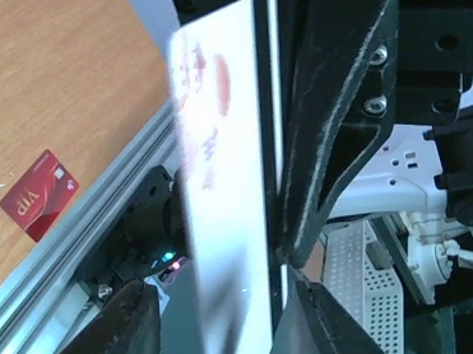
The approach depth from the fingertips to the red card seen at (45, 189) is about 34.8 centimetres.
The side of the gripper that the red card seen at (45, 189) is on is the left.
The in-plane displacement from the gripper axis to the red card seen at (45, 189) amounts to 18.2 centimetres left and 19.7 centimetres down.
